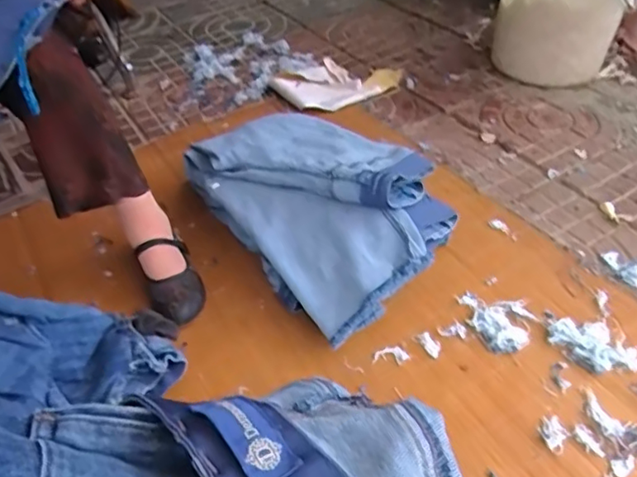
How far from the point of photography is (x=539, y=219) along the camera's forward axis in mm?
1093

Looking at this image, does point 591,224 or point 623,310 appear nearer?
point 623,310

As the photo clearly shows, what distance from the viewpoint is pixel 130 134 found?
163.2 centimetres

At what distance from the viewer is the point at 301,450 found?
23.2 cm

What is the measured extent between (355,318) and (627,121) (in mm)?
976

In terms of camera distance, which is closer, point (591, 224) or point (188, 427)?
point (188, 427)

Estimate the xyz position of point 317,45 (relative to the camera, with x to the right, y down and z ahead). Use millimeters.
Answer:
(-4, -677, 1971)

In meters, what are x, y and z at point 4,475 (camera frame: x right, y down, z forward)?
(-0.118, 0.089, 0.208)

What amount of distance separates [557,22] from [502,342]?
3.187 feet

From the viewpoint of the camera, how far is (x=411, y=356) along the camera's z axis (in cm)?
84.2

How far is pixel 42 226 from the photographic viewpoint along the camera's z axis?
47.91 inches

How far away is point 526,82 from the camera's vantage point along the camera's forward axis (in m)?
1.565

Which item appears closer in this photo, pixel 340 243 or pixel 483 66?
pixel 340 243

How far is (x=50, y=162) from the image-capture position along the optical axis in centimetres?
88.6

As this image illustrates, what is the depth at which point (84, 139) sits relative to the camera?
90.1 centimetres

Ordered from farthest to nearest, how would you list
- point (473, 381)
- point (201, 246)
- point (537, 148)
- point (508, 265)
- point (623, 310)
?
point (537, 148)
point (201, 246)
point (508, 265)
point (623, 310)
point (473, 381)

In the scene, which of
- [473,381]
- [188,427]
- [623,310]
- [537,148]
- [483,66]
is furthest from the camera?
[483,66]

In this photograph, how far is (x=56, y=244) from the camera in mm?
1159

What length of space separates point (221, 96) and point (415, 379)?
3.887 feet

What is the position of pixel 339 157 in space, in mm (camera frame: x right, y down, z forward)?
(38, -144, 995)

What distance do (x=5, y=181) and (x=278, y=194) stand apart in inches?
37.10

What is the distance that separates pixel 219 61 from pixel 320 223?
47.45 inches

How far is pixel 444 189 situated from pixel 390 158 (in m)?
0.214
